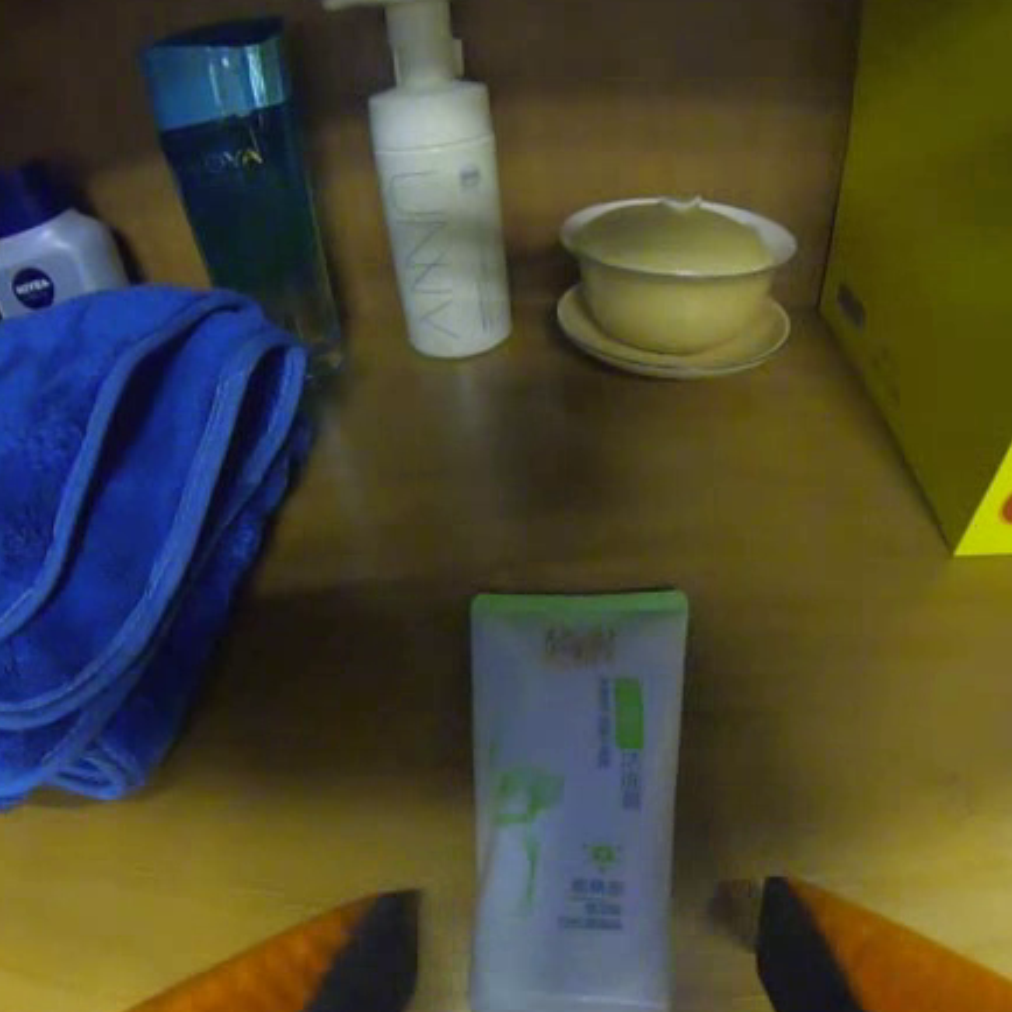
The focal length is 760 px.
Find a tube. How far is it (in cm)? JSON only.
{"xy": [579, 838], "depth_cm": 15.2}
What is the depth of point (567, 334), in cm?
28.5
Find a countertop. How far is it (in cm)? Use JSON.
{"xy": [987, 719], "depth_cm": 18.5}
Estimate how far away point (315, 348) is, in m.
0.283
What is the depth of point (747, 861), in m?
0.163
